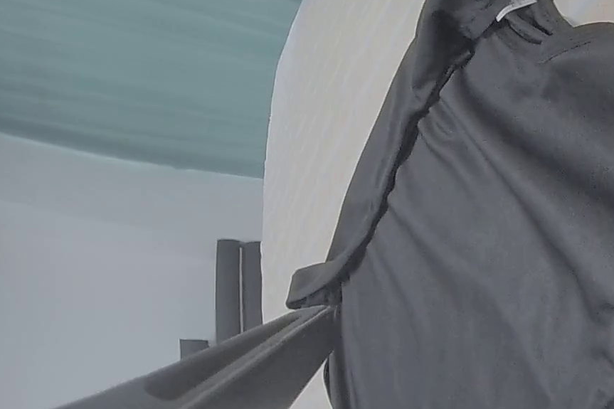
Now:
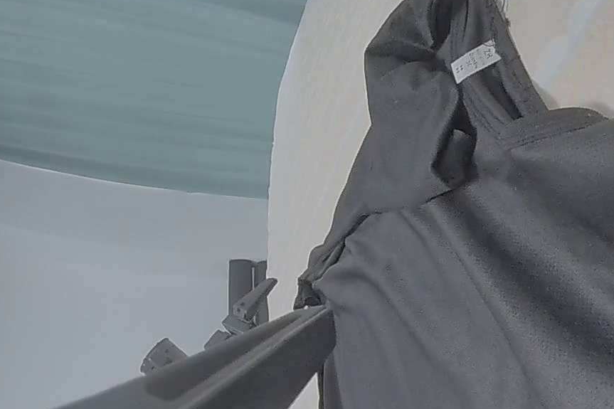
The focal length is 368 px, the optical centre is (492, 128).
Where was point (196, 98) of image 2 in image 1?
[191, 72]
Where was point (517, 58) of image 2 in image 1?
[549, 0]
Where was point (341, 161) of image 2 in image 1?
[356, 116]
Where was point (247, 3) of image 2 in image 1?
out of view
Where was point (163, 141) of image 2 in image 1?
[156, 116]
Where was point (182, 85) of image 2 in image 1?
[178, 59]
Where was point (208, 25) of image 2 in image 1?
out of view
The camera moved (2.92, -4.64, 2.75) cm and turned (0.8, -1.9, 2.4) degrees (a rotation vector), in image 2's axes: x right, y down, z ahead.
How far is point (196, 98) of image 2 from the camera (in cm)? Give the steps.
Match in image 1: (191, 72)
Lens distortion: too large to triangulate
Estimated depth ~ 162.5 cm
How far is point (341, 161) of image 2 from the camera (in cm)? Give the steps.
Match in image 1: (356, 116)
Lens distortion: too large to triangulate
Estimated depth ~ 46.2 cm
